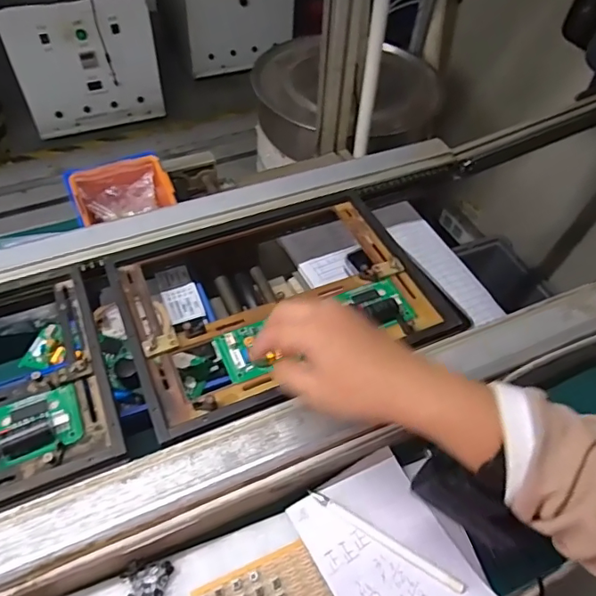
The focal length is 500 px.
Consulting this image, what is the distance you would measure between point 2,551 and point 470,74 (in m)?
1.452

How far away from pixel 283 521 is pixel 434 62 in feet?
4.172

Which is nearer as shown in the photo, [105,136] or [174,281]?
[174,281]

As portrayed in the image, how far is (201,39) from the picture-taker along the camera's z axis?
7.850 ft

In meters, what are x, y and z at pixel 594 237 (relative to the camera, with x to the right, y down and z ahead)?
(0.655, -0.134, 1.122)

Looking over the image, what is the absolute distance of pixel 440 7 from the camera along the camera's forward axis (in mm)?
1254

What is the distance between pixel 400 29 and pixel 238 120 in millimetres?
1063

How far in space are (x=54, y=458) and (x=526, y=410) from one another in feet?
1.127

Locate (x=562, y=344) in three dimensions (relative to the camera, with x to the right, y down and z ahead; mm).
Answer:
(244, 43, 469)

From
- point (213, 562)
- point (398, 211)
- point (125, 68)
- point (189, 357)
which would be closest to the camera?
point (213, 562)

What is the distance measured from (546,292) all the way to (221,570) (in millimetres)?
1122

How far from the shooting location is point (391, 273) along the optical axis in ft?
1.764

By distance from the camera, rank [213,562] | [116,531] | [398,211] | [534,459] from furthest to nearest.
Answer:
[398,211], [213,562], [116,531], [534,459]

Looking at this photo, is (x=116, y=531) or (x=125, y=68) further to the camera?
(x=125, y=68)

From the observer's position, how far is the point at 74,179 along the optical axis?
0.624 meters

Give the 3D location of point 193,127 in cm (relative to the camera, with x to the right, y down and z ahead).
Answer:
(-47.7, -77.8, 228.9)

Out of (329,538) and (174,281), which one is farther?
(174,281)

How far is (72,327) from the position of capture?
48.4 centimetres

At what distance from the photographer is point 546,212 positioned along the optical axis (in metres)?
1.197

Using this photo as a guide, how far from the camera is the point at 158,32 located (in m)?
2.019

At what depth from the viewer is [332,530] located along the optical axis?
0.413m

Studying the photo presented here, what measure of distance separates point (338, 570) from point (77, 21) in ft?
6.666

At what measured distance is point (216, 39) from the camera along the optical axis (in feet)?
7.875
